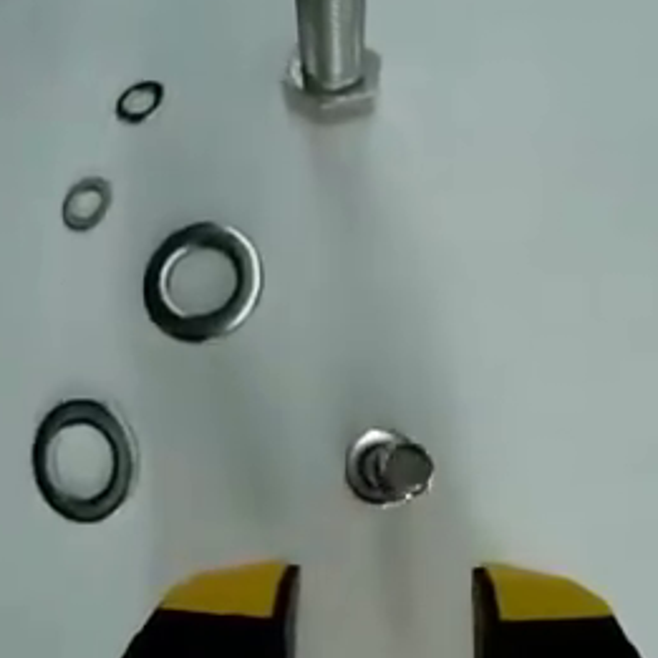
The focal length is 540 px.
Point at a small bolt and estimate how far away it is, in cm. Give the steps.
Location: (389, 465)
Endpoints: (346, 467), (432, 467)
Size in the image = 432 - 346 = 86 px
Actual size ≈ 2.2 cm
Depth = focal length * actual size / size in the image = 540 * 2.2 / 86 = 13.8 cm
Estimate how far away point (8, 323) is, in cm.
14.3
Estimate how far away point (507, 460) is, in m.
0.14
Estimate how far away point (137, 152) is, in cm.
15.9
